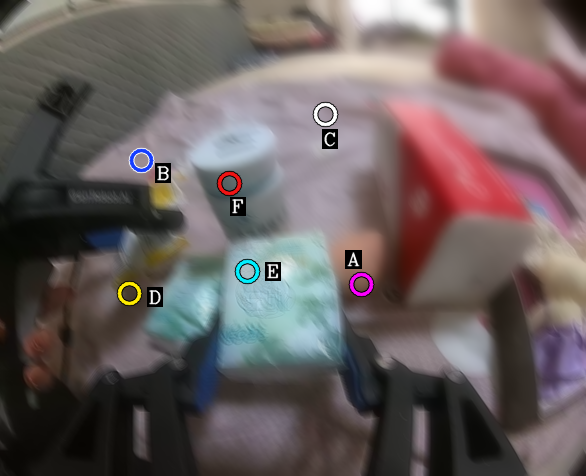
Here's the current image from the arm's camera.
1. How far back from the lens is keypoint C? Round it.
39 centimetres
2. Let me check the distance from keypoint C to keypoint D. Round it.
40 centimetres
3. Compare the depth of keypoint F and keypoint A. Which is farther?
keypoint A
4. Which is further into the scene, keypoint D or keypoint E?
keypoint D
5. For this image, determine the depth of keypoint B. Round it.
37 centimetres
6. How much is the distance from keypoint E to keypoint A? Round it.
7 centimetres
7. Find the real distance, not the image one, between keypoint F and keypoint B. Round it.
37 centimetres
